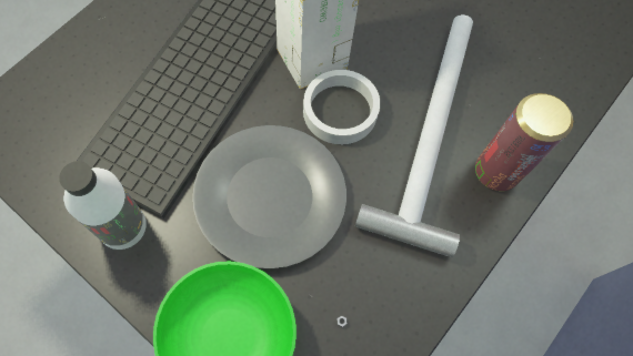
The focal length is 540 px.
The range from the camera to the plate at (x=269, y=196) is 62.6 centimetres.
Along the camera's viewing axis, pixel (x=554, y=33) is 74.1 centimetres out.
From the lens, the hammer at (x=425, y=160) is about 63.0 centimetres away.
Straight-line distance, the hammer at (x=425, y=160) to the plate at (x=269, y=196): 18.5 centimetres.
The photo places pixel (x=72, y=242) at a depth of 59.6 centimetres.
